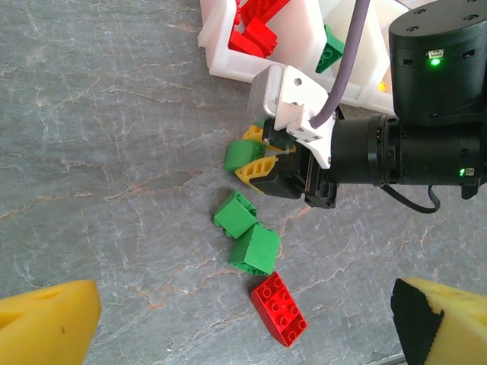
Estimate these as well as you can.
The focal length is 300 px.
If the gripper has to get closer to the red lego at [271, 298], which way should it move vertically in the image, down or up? down
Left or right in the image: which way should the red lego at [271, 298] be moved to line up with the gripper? left
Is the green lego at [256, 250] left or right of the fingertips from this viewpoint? right
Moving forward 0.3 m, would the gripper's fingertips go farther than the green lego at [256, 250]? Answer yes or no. yes
